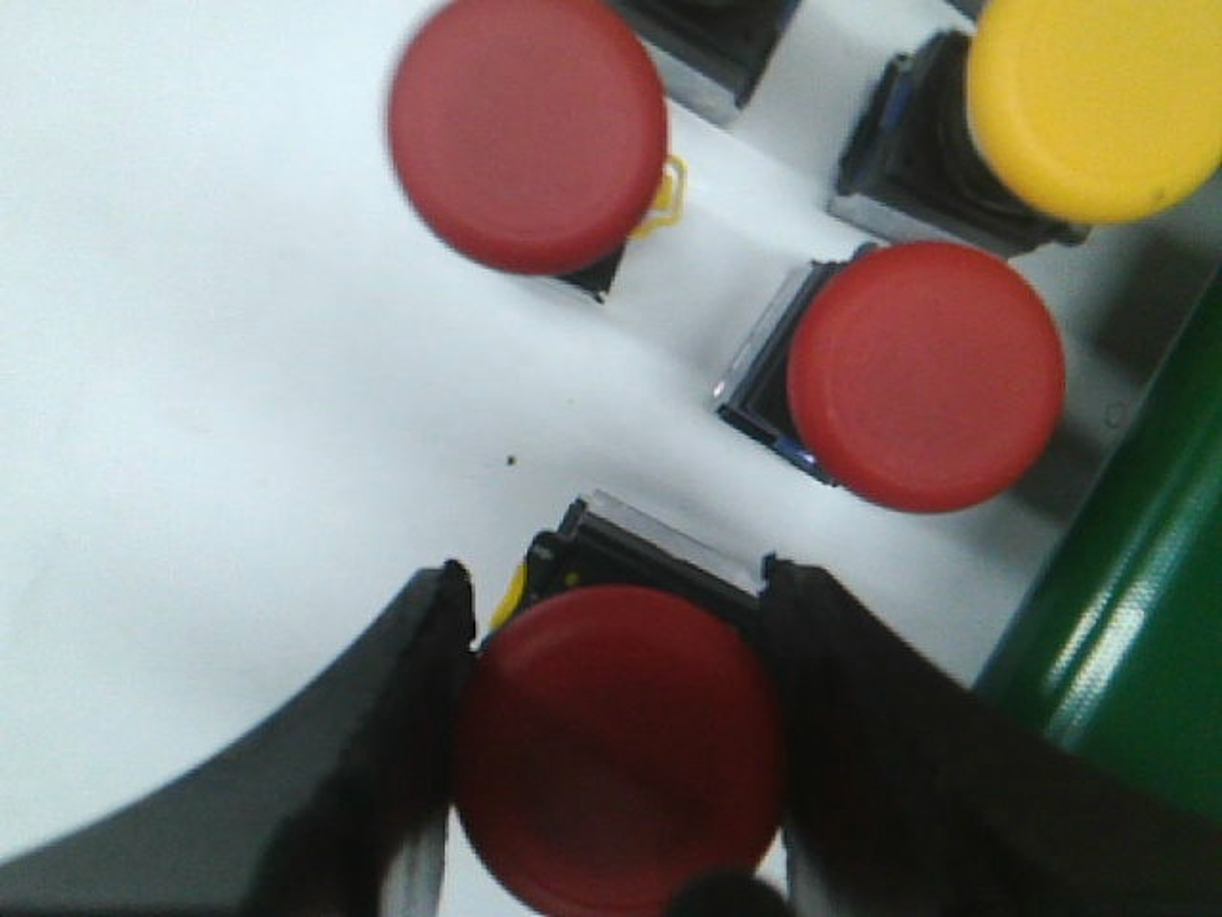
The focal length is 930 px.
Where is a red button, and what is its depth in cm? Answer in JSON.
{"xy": [527, 109], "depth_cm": 12.5}
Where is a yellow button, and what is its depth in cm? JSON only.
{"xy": [1093, 94], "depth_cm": 12.7}
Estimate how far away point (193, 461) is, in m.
0.201
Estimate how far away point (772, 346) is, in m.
0.175
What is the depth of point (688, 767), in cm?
10.3
